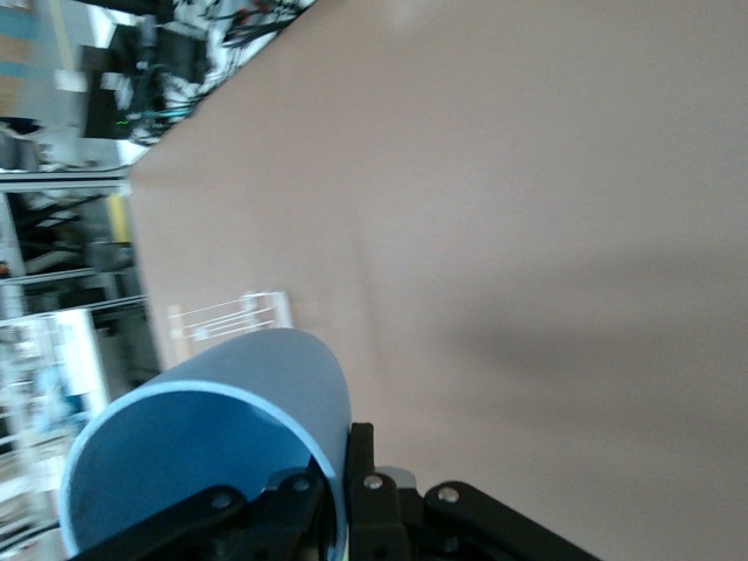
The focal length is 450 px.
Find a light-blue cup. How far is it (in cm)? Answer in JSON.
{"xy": [242, 414], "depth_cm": 21.9}
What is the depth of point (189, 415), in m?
0.20
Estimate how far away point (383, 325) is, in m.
0.66
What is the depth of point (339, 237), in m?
0.70
